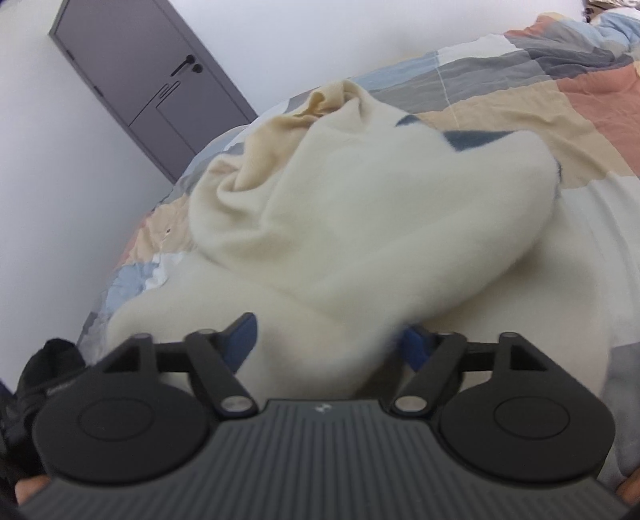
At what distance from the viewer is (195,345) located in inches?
3.27

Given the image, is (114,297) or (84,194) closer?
(114,297)

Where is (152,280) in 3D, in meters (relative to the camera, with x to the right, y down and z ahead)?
(-0.369, 0.071, 0.558)

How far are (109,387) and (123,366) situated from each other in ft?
0.067

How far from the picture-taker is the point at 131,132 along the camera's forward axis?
1559 millimetres

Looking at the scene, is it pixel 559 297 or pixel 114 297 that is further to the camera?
pixel 114 297

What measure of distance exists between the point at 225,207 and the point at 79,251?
4.731 ft

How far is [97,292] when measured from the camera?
4.246 ft

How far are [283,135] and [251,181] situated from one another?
0.313 ft

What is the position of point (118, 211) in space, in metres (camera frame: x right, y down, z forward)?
(-1.253, -0.212, 1.485)

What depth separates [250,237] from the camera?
32.3 centimetres

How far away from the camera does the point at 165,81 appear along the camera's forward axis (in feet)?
4.115

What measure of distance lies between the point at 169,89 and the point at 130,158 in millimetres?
581

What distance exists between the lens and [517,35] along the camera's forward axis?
0.448 metres

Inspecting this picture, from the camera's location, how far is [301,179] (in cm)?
35.7

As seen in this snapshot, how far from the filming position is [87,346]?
0.540m

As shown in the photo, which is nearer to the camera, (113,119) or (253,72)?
(253,72)

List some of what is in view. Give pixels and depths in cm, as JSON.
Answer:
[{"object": "grey door", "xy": [148, 80], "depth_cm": 125.6}]
